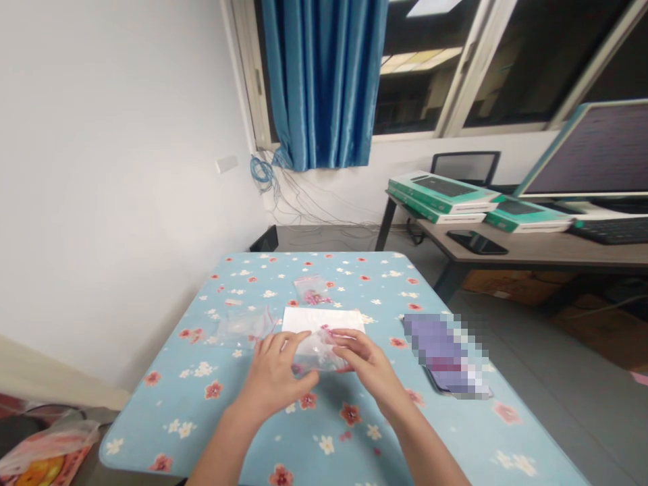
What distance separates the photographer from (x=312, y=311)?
49.4cm

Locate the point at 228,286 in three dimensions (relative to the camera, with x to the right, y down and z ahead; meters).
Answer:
(-0.265, 0.163, 0.560)

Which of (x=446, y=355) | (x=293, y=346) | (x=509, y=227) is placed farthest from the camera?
(x=509, y=227)

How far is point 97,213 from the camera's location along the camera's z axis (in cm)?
44.7

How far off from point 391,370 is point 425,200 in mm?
831

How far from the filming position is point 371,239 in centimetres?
211.0

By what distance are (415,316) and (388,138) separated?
2.315m

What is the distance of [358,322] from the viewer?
478mm

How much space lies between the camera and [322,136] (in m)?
1.698

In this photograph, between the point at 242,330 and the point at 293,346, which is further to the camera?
the point at 242,330

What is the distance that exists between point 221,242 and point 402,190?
0.976 metres

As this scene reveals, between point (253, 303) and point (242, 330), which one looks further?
point (253, 303)

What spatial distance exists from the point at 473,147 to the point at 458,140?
0.143 m

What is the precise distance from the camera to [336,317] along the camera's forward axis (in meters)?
0.487

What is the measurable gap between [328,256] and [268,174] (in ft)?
4.998

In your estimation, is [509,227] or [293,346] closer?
[293,346]

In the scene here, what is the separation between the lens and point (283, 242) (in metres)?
2.070

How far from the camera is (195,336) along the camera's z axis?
0.411 meters

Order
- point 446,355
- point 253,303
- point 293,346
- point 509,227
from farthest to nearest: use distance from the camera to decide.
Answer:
point 509,227, point 253,303, point 446,355, point 293,346

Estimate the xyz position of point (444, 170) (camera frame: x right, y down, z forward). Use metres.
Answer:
(1.001, -0.822, 2.102)

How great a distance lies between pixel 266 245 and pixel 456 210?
1.055m

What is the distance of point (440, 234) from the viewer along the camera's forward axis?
76.8 cm

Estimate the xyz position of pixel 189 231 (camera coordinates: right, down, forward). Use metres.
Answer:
(-0.541, -0.062, 0.785)
